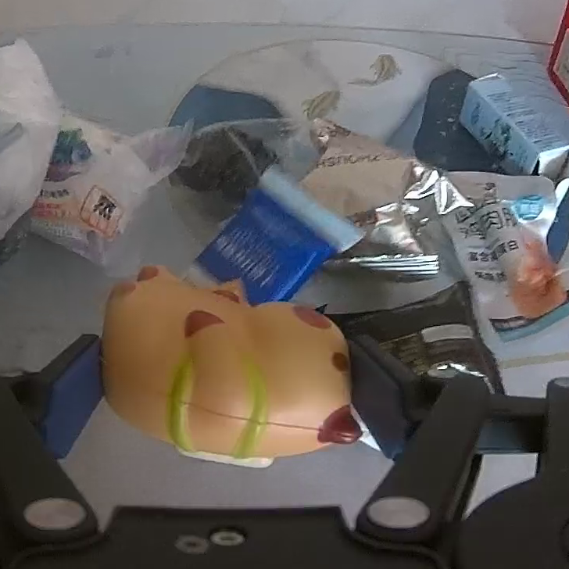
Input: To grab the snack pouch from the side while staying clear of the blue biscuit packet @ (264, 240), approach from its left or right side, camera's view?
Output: right
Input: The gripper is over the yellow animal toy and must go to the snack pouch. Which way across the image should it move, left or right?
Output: right
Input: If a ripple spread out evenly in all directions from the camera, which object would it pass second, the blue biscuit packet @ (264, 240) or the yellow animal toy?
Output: the blue biscuit packet
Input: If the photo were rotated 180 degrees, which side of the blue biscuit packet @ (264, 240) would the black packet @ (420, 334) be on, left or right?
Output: left
